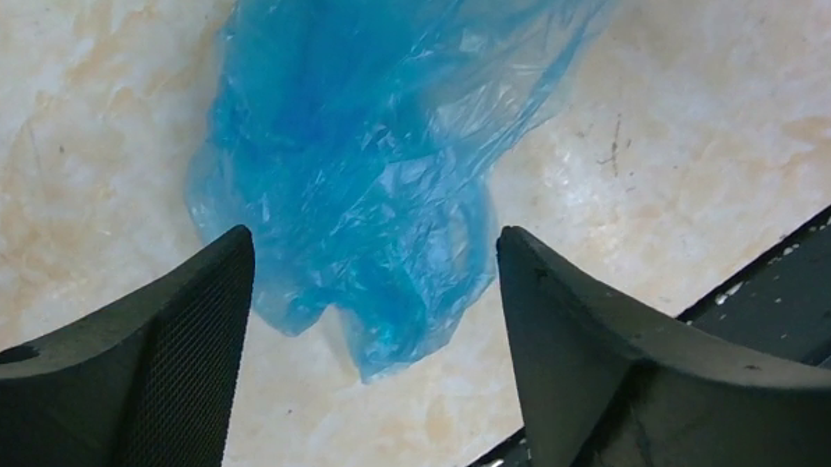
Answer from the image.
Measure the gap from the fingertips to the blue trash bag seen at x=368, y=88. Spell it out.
Three inches.
